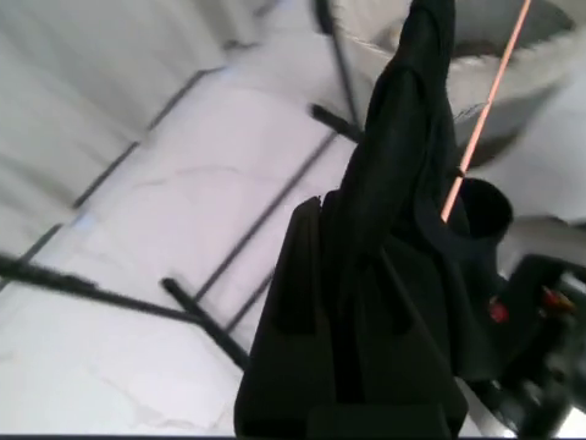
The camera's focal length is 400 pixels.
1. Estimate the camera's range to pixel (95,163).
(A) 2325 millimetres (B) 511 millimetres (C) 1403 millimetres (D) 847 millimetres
(C) 1403 millimetres
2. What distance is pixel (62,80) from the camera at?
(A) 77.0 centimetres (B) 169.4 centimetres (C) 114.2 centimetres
(C) 114.2 centimetres
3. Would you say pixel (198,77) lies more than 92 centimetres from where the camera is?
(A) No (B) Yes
(B) Yes
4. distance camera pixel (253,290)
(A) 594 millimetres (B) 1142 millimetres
(B) 1142 millimetres
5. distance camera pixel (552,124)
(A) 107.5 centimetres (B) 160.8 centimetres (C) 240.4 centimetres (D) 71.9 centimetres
(A) 107.5 centimetres
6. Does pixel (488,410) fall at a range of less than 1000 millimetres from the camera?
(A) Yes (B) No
(A) Yes
